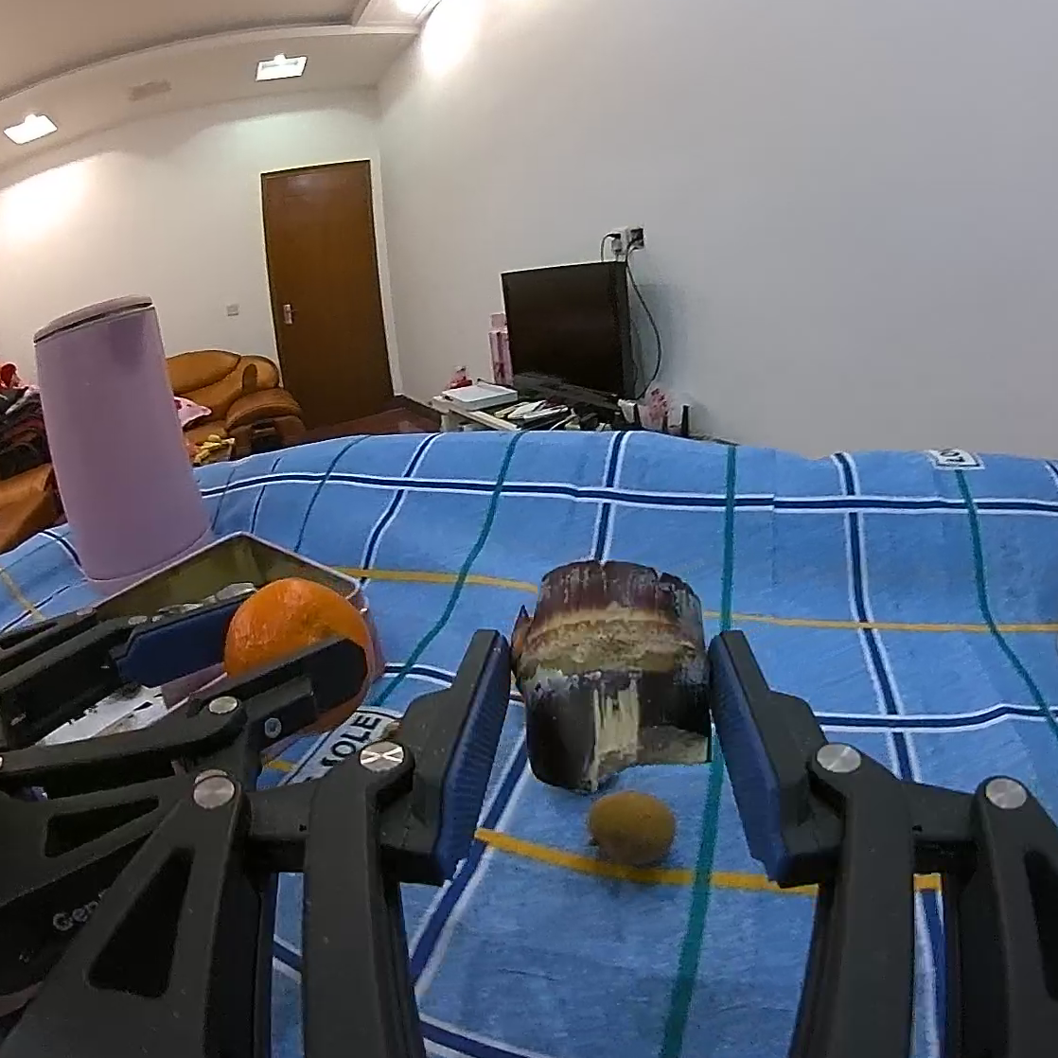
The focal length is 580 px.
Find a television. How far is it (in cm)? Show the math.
Position in the image: (569, 315)
Edge pixels: (563, 266), (574, 384)
Size in the image = √((574 − 563)² + (384 − 266)²) = 119 px
Physical size ≈ 41.8 cm
Distance from the camera = focal length × physical size / size in the image = 580 × 41.8 / 119 = 203.7 cm
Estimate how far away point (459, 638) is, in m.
0.296
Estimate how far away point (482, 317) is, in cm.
282.0
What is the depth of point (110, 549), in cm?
33.9
